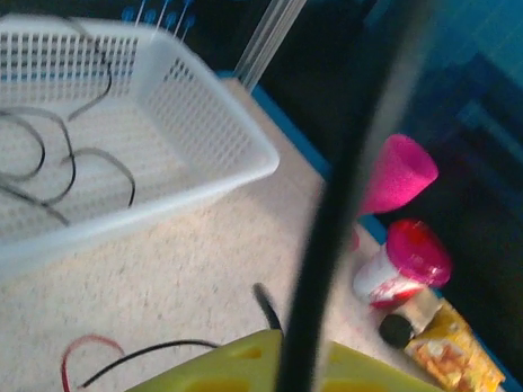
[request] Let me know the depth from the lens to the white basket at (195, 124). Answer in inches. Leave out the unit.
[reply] 22.6
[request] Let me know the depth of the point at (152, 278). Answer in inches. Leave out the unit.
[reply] 18.0
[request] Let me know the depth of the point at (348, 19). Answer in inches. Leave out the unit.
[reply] 28.0
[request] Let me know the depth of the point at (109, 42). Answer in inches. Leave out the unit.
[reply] 21.1
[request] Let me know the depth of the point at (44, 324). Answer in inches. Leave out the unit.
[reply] 14.8
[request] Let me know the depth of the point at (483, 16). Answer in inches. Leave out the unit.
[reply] 22.8
